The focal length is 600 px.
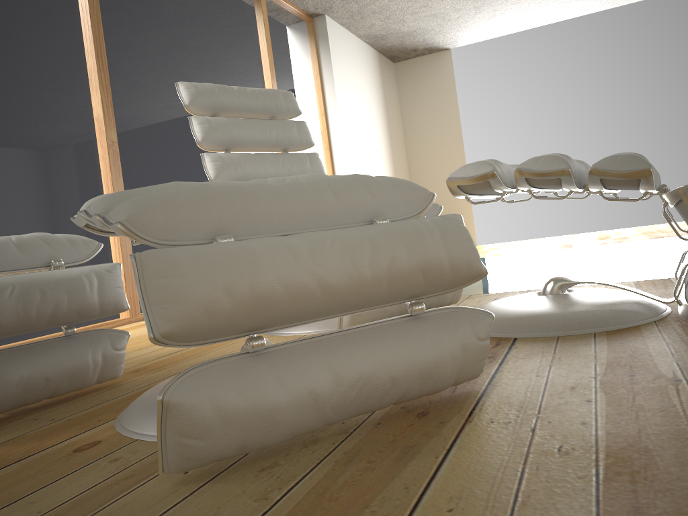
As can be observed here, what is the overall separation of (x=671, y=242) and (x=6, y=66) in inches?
149

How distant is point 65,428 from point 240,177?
1275mm

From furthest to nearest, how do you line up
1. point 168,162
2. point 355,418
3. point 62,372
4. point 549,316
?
point 168,162
point 549,316
point 62,372
point 355,418

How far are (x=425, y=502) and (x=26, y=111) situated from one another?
107 inches

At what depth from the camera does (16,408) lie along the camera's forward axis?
1262 millimetres

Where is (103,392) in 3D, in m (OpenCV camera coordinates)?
(-0.57, 0.36, 1.40)

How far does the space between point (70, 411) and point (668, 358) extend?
1172 millimetres

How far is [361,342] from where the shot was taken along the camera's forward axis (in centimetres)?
88

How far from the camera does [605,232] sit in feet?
20.5

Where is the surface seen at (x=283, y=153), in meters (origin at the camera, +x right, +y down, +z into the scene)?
(-0.25, -0.35, 2.41)

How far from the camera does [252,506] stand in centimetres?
66

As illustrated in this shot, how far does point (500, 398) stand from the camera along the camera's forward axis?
3.08ft

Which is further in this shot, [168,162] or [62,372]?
[168,162]

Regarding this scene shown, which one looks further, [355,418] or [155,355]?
[155,355]

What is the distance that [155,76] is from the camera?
11.6ft

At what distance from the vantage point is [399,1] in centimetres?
563

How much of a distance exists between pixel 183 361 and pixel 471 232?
6039 mm

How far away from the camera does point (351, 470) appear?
0.73 meters

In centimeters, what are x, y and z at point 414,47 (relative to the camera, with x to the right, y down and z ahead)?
(84, -229, 709)

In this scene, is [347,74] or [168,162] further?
[347,74]

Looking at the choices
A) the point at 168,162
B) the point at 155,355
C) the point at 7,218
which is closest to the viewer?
the point at 155,355

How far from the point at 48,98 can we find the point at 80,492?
8.19ft

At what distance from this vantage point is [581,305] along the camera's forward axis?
144cm
